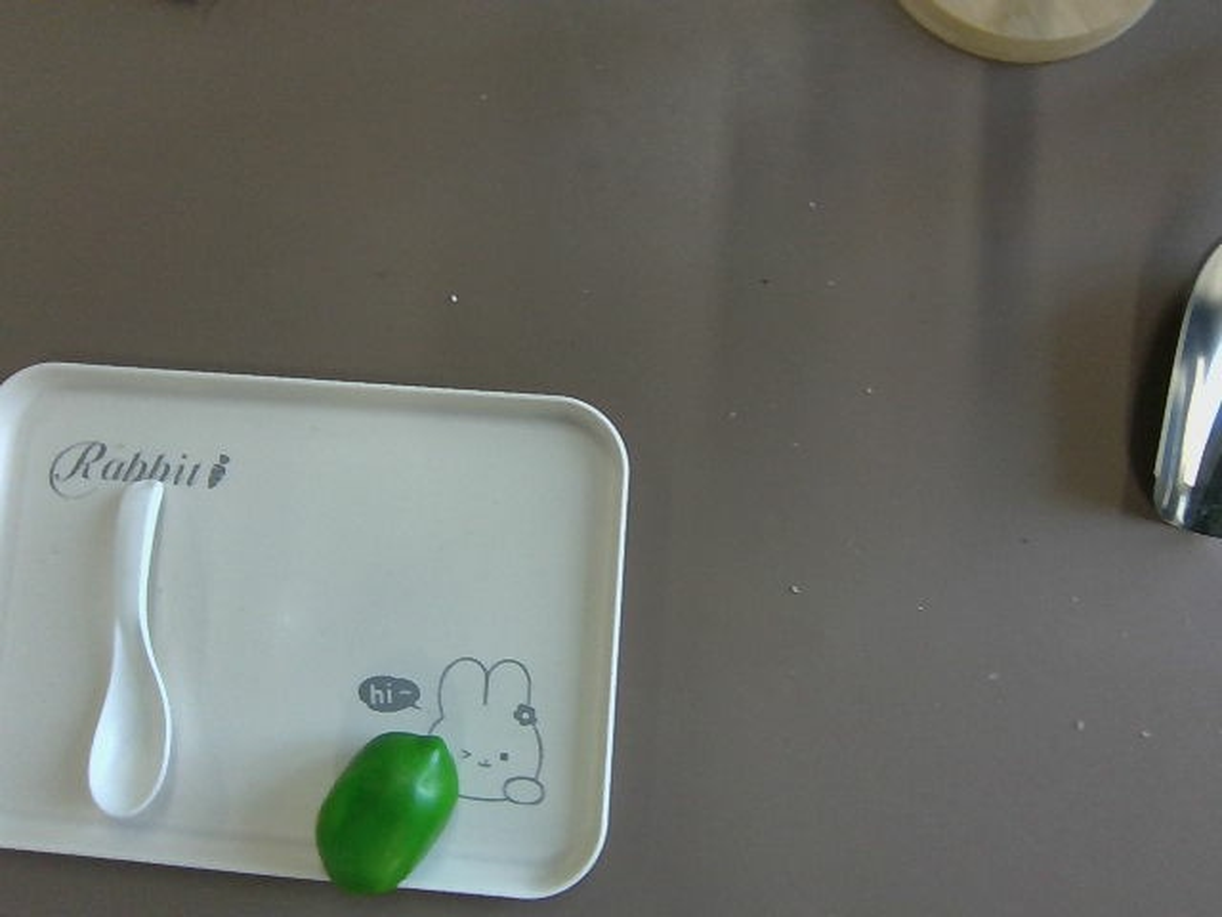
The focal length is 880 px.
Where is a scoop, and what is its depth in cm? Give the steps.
Pixel: (128, 755)
Endpoints: (122, 816), (160, 483)
Span in the image = sqrt((160 - 122)^2 + (816 - 483)^2) = 335 px
True span: about 14.9 cm
Depth = focal length * true span / span in the image = 880 * 14.9 / 335 = 39.1 cm
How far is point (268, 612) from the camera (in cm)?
40.5
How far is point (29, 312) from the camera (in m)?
0.425
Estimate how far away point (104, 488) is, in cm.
41.4
